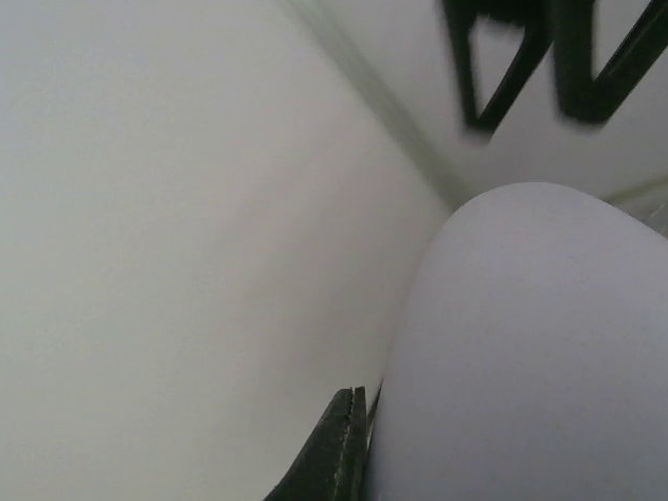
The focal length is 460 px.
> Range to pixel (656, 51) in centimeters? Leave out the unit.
12.5
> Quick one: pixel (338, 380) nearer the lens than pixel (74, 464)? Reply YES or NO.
NO.
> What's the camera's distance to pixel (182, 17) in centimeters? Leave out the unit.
51.6
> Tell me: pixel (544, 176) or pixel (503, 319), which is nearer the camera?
pixel (503, 319)
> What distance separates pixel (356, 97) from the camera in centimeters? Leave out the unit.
67.1
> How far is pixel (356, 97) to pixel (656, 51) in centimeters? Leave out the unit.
57.4
